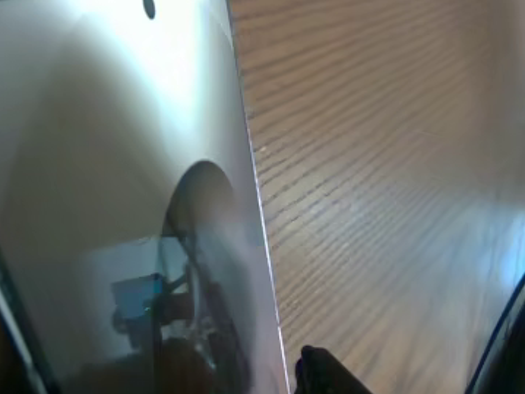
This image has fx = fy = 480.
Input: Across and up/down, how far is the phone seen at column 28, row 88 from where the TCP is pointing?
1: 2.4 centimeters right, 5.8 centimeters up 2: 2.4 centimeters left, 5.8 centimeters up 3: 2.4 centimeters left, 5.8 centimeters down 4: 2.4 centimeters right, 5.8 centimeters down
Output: 2
